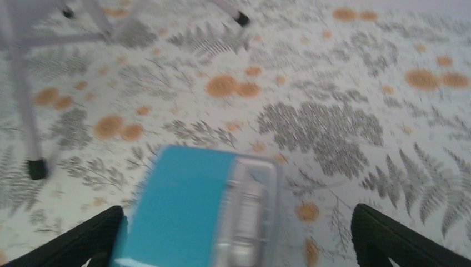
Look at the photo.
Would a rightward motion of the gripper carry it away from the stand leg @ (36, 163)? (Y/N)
Y.
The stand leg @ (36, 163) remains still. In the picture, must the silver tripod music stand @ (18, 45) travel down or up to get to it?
Down.
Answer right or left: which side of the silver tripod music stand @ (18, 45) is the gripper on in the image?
Right.
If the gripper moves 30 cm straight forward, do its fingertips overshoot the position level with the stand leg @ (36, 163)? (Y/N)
Y.
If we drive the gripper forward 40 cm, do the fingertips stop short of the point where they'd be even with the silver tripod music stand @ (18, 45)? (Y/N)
N.
